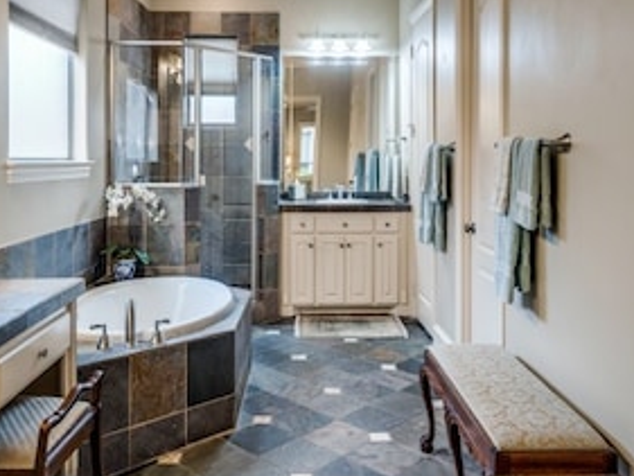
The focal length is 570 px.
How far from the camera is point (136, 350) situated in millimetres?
2523

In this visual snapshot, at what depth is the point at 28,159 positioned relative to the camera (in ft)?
9.00

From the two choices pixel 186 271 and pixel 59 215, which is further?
pixel 186 271

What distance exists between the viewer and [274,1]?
14.6ft

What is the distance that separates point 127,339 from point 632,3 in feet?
7.76

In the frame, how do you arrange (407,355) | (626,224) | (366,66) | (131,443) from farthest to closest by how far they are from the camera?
(366,66), (407,355), (131,443), (626,224)

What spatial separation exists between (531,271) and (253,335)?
2.43 metres

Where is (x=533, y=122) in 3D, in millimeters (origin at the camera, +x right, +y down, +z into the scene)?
(844, -464, 2166)

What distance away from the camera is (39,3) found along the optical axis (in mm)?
2669

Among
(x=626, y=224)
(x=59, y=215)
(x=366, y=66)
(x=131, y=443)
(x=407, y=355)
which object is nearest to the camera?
(x=626, y=224)

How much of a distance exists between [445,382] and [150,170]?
290cm

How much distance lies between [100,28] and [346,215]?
224 centimetres

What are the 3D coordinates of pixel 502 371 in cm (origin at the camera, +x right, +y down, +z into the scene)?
(69, 47, 220)

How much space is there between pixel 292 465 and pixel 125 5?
10.3 feet

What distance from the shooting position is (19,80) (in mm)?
2618

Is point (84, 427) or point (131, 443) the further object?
point (131, 443)

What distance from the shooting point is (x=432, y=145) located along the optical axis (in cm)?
355

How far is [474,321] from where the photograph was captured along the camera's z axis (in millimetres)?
3128

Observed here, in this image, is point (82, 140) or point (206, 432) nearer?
point (206, 432)

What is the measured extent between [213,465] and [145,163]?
2.40 metres

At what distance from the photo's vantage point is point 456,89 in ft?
10.1

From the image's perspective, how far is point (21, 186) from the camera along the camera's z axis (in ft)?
8.42

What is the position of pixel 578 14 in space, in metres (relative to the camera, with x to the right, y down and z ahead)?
(0.86, -0.75, 1.78)
